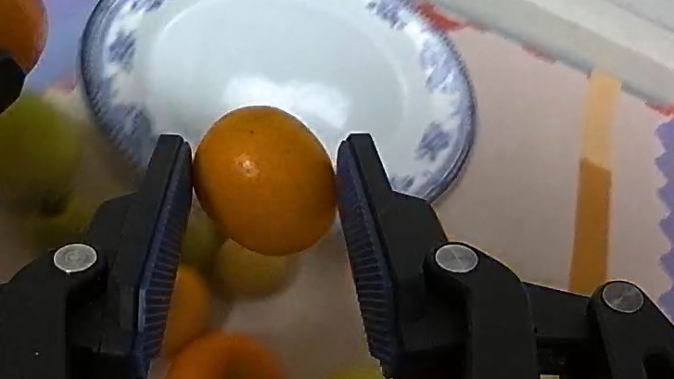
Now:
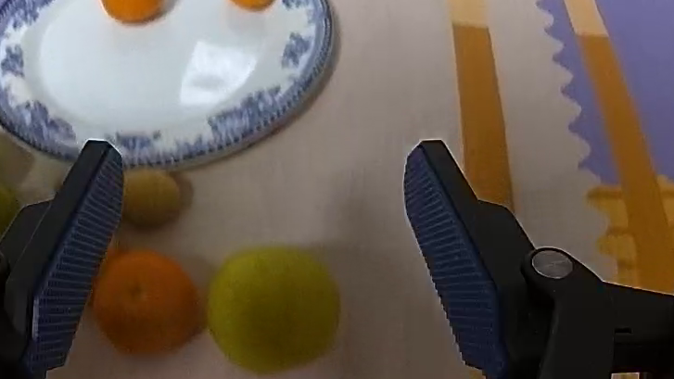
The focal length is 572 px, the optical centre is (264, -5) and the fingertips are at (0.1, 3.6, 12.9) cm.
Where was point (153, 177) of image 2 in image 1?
[263, 251]
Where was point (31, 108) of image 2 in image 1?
[133, 114]
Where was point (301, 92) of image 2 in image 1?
[435, 193]
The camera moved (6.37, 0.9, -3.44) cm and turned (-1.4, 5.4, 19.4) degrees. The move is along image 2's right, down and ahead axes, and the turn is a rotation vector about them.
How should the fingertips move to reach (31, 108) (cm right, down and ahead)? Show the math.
Match in image 1: (133, 114)
Lens distortion: too large to triangulate
Depth ≈ 29.6 cm
Right of the camera ≈ -13.0 cm
Down from the camera ≈ 6.3 cm
From the fingertips = (right, down, depth) - fingertips = (-13.0, 6.3, 29.6) - (0.1, 3.6, 12.9) = (-13.1, 2.7, 16.7) cm
Is that point where the fingertips would close? no
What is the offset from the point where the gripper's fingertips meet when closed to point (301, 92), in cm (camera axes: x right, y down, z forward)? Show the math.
Match in image 1: (435, 193)
Lens distortion: too large to triangulate
Depth ≈ 29.9 cm
Right of the camera = (x - centre x) · depth / focal length = (301 - 264) · 29.9 / 572 = 1.9 cm
Down from the camera = (y - centre y) · depth / focal length = (92 - (-5)) · 29.9 / 572 = 5.1 cm
From the fingertips = (right, down, depth) - fingertips = (1.9, 5.1, 29.9) - (0.1, 3.6, 12.9) = (1.8, 1.5, 17.0) cm
Is that point where the fingertips would close? no
